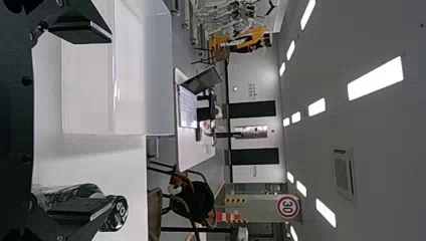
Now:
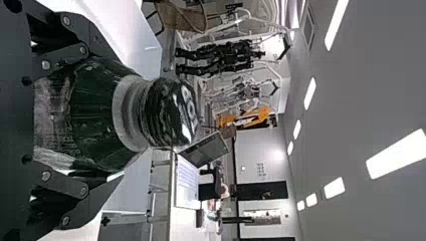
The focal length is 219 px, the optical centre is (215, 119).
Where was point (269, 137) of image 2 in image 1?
[262, 58]
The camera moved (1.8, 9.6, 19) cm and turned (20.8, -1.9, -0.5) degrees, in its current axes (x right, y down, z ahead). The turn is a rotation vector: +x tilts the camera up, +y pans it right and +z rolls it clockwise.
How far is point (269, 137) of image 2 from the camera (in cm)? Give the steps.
In image 1: (262, 58)
Lens distortion: small
Without the rotation = (262, 58) rotated by (-20.8, 1.9, 0.5) degrees = (268, 139)
Shift in y = 139 - 137 = 2 px, too small to triangulate
Estimated depth ≈ 788.8 cm
